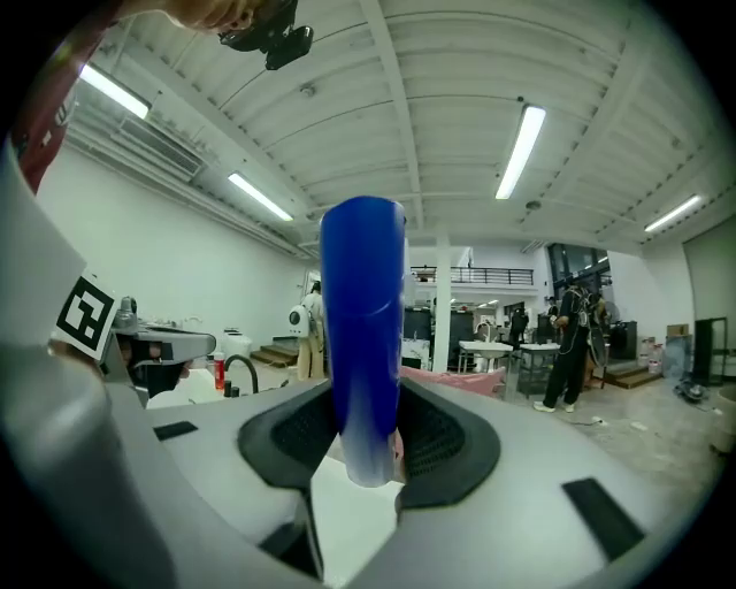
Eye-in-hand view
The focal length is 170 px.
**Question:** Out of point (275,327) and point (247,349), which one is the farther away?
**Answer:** Point (275,327), by depth.

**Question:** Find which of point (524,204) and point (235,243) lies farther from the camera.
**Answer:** Point (235,243) lies farther out.

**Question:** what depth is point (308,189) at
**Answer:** Point (308,189) sits about 2.39 meters away.

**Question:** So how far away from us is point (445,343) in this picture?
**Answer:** It's about 2.51 meters away.

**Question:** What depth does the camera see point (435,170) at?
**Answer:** 1.85 meters.

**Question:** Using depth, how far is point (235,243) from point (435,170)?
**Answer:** approx 3.71 meters

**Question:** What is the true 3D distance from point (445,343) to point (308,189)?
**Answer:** 3.20 meters or so.

